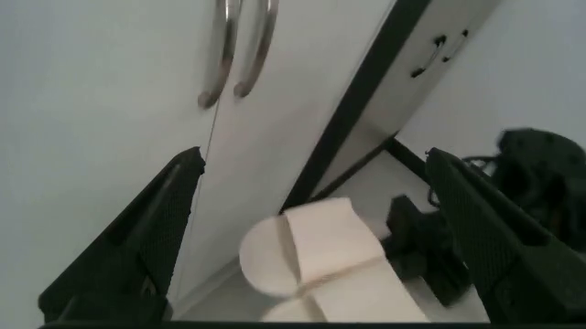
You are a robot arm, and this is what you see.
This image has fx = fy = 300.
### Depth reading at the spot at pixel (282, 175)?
0.581 m

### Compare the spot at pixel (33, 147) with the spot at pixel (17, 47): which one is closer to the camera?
the spot at pixel (17, 47)

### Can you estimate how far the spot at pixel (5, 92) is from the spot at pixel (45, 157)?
0.050 m

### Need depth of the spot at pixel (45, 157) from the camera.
0.198 m

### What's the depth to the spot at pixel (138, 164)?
0.270 m

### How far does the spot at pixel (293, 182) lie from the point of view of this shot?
0.651 m

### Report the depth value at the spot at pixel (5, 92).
0.163 m

